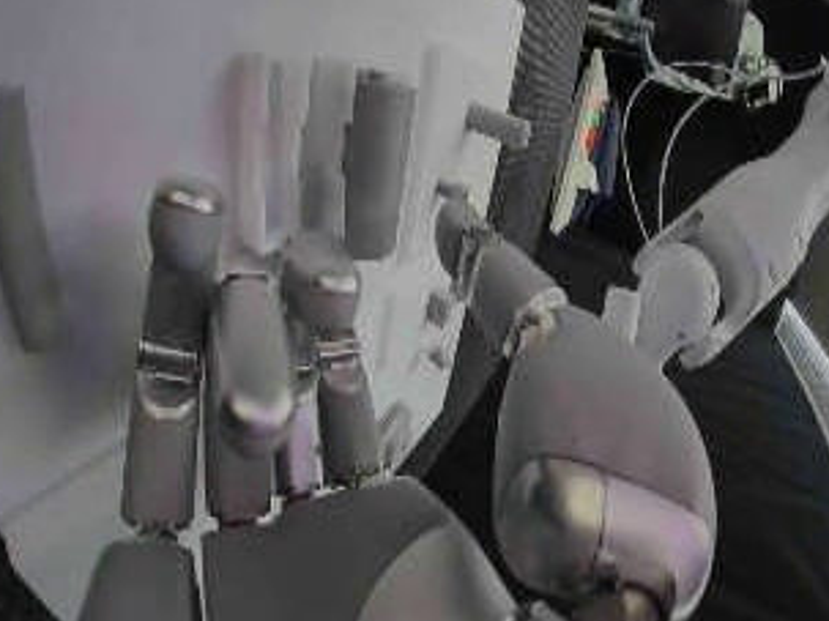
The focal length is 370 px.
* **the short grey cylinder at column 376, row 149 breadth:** 24 millimetres
